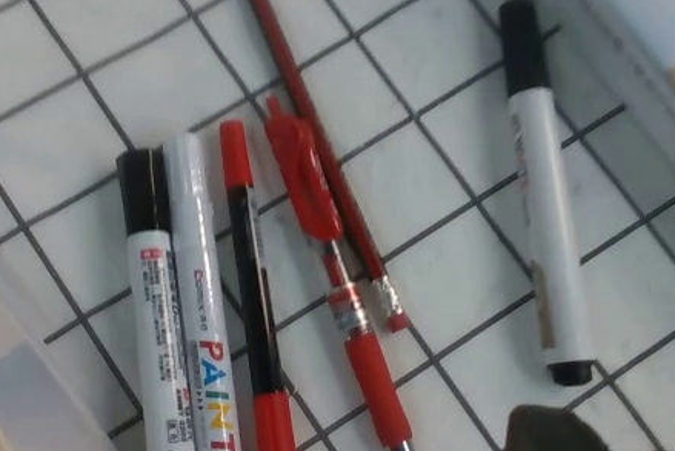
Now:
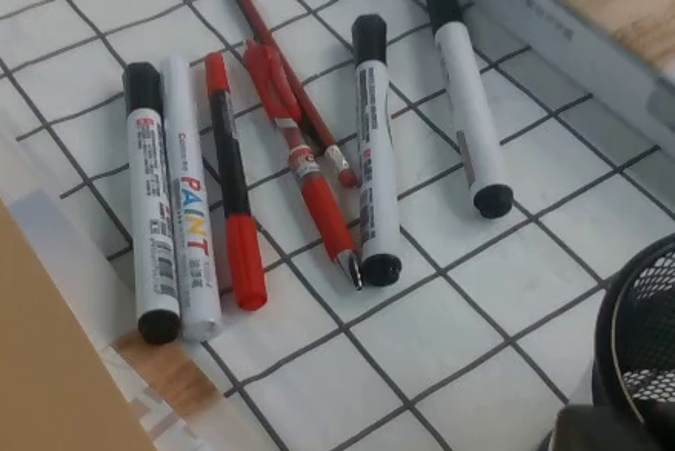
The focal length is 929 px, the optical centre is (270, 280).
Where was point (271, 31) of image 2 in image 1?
[301, 69]
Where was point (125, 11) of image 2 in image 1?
[111, 29]
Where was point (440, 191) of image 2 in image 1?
[505, 334]
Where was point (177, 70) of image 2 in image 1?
[187, 158]
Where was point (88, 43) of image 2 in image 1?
[66, 88]
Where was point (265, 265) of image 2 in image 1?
[299, 446]
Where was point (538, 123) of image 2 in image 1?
[626, 233]
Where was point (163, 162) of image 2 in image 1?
[177, 315]
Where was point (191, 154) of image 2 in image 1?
[210, 301]
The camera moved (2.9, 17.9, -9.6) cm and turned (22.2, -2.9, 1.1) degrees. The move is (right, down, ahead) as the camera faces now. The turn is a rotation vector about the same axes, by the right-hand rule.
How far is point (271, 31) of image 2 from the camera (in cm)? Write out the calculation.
In image 1: (301, 69)
Lens distortion: small
Without the rotation = (301, 69) rotated by (-22.2, 2.9, -1.1) degrees = (348, 433)
Shift in y = 433 - 31 = 402 px
Pixels from centre = 433 - 280 = 153 px
Depth = (focal length * move down - pixels from centre * move ahead) / shift = (929 * 17.9 - 153 * (-9.6)) / 402 = (16629.1 - (-1468.8)) / 402 = 18097.9 / 402 = 45.0 cm
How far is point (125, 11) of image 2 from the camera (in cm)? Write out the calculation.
In image 1: (111, 29)
Lens distortion: small
Without the rotation = (111, 29) rotated by (-22.2, 2.9, -1.1) degrees = (162, 398)
Shift in y = 398 - 11 = 387 px
Pixels from centre = 398 - 280 = 118 px
Depth = (focal length * move down - pixels from centre * move ahead) / shift = (929 * 17.9 - 118 * (-9.6)) / 387 = (16629.1 - (-1132.8)) / 387 = 17761.9 / 387 = 45.9 cm
